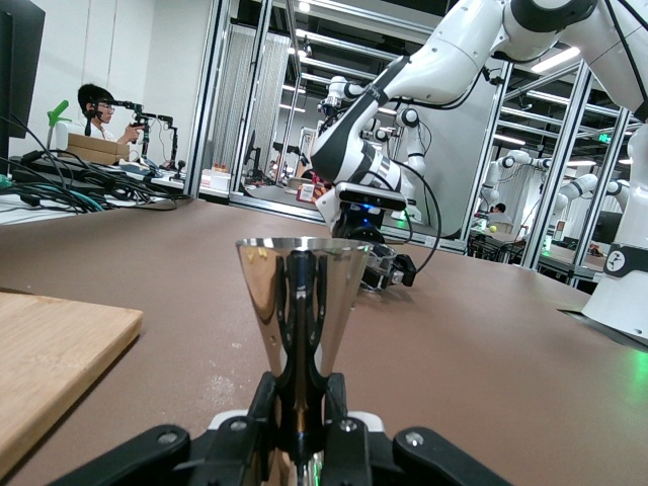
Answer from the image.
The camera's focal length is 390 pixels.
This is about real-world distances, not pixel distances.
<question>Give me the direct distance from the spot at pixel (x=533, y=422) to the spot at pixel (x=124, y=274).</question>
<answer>43.0 cm</answer>
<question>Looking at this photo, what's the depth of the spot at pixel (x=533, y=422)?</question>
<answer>30.7 cm</answer>
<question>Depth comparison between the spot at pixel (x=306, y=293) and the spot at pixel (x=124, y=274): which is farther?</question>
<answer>the spot at pixel (x=124, y=274)</answer>
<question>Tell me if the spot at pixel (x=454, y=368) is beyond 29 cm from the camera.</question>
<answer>yes</answer>
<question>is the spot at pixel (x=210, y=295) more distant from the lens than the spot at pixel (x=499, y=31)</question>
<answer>no</answer>
